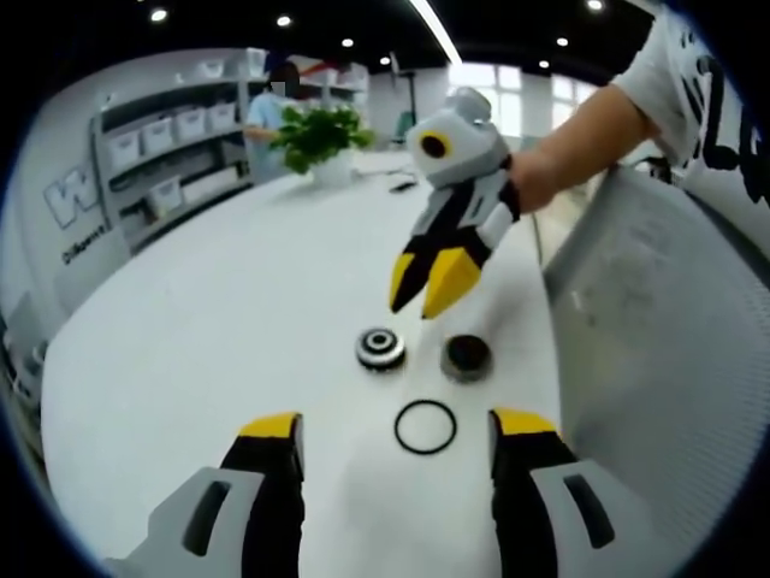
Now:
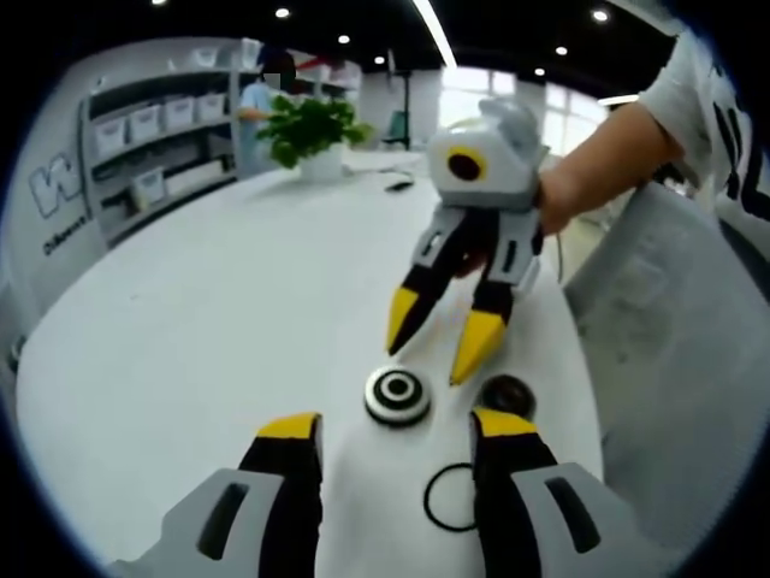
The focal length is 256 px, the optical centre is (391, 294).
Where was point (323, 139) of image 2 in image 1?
[331, 145]
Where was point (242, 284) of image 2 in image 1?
[264, 275]
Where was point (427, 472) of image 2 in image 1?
[400, 403]
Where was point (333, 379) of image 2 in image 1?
[335, 339]
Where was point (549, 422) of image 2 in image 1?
[510, 375]
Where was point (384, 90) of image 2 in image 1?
[390, 92]
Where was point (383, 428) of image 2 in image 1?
[368, 371]
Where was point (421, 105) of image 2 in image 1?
[428, 104]
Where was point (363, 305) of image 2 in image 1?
[362, 286]
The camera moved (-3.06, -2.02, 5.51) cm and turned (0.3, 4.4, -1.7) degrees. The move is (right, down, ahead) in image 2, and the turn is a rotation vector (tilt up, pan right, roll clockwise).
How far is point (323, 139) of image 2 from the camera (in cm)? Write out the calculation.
Same point in image 1: (331, 145)
Lens distortion: too large to triangulate
Depth ≈ 61.1 cm
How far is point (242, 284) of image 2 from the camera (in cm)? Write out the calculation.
Same point in image 1: (264, 275)
Lens distortion: too large to triangulate
Depth ≈ 27.6 cm
